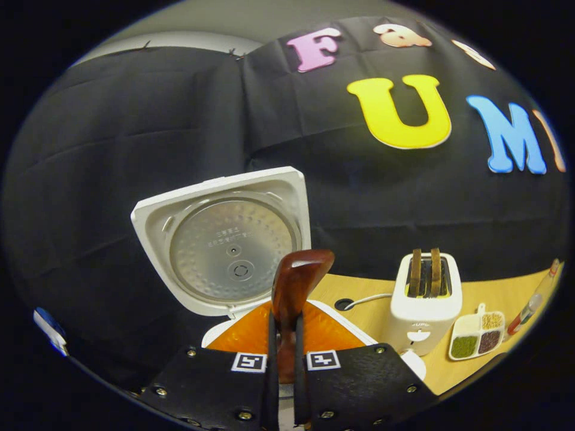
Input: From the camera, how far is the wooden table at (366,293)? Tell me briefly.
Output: Looks like 49.7 centimetres.
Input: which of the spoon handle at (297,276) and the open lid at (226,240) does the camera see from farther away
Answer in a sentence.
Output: The farther one is the open lid.
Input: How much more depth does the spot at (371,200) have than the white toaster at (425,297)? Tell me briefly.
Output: by 36.8 centimetres
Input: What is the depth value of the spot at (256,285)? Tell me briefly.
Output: About 26.8 centimetres.
